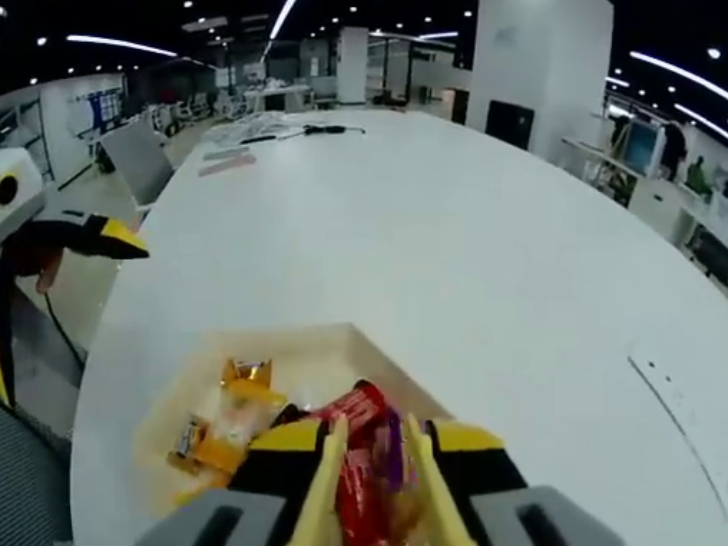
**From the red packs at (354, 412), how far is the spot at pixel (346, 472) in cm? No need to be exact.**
4

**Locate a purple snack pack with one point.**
(383, 457)

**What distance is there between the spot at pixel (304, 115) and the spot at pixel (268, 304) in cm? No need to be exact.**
133

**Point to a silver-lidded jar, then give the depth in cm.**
Not found.

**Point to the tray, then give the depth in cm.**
(304, 350), 24 centimeters

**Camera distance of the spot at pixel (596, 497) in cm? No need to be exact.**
13

